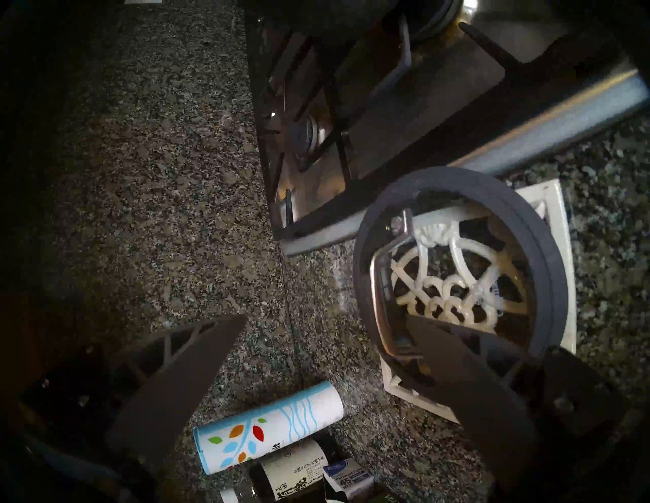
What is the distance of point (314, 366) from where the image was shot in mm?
430

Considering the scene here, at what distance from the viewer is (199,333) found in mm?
83

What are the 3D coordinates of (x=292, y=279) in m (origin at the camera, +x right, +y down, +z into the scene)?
(-0.059, 0.052, 0.468)

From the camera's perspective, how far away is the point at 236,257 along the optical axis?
46.8 cm

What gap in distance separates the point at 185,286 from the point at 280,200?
0.226 m

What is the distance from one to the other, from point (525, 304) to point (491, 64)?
0.520 feet

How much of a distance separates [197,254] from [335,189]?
0.992 feet

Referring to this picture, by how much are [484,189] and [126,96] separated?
623 millimetres

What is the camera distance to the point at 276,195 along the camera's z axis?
408mm

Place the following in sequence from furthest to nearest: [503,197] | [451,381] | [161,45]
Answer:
[161,45] > [503,197] > [451,381]

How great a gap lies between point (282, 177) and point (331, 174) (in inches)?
5.44

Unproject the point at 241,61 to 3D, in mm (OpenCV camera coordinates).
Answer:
(-206, -476, 546)

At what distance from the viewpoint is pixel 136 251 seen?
0.384 meters

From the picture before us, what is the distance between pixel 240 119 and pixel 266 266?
1.096ft

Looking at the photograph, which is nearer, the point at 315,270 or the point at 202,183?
the point at 315,270

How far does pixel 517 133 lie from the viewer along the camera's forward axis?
0.130 meters

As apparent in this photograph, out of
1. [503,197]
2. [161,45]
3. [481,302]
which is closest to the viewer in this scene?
[503,197]

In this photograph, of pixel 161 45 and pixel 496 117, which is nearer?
pixel 496 117

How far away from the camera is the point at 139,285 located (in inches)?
14.88

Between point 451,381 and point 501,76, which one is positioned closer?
point 451,381

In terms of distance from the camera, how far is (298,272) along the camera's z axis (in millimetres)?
441

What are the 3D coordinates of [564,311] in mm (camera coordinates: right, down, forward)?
(113, 28, 96)

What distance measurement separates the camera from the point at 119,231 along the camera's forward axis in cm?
37.4
